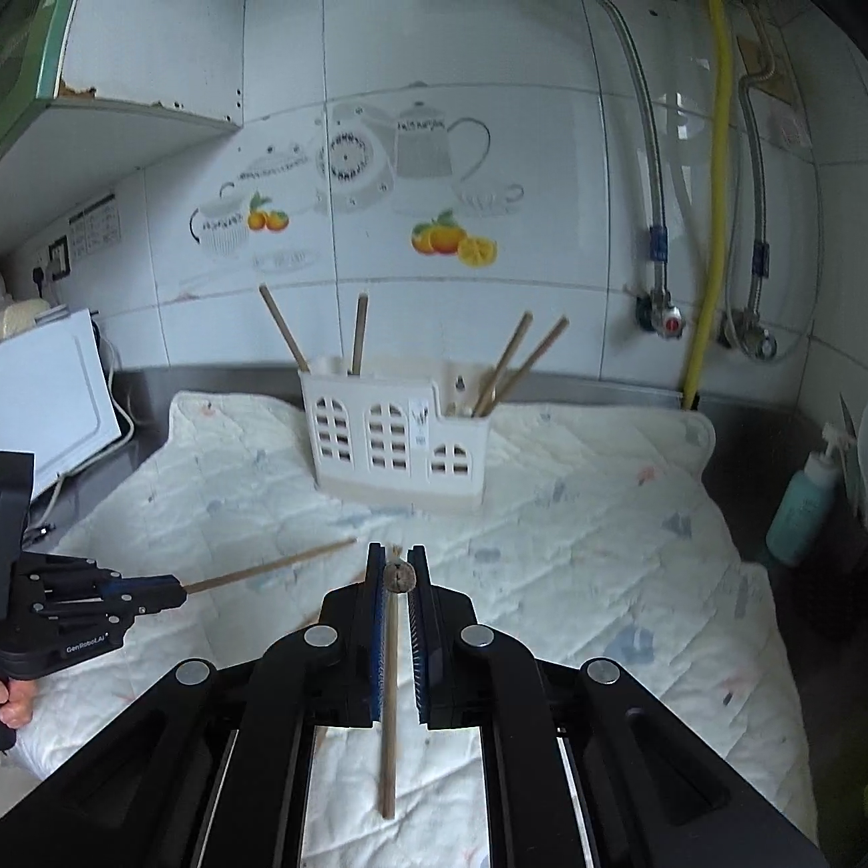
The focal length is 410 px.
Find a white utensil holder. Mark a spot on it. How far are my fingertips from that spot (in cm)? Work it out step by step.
Where the fingertips would meet: at (394, 567), depth ≈ 12.9 cm
White utensil holder: at (390, 435), depth ≈ 40.4 cm
Ahead = object depth - fingertip depth = 40.4 - 12.9 = 27.5 cm
Right of the fingertips ≈ -0.2 cm
Down from the fingertips ≈ -5.5 cm
Straight-line distance = √(ahead² + right² + down²) = √(27.5² + (-0.2)² + (-5.5)²) = 28.0 cm
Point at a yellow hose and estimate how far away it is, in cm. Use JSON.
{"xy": [694, 387], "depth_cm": 40.0}
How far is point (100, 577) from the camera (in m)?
0.23
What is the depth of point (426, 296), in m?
0.47
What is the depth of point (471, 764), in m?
0.20
